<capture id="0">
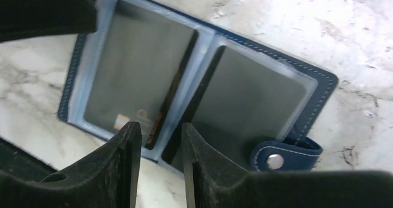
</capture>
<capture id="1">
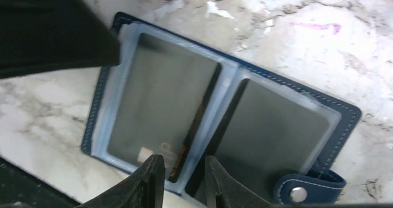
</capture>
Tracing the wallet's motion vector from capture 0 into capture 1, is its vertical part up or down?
down
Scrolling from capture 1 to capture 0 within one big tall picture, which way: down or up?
down
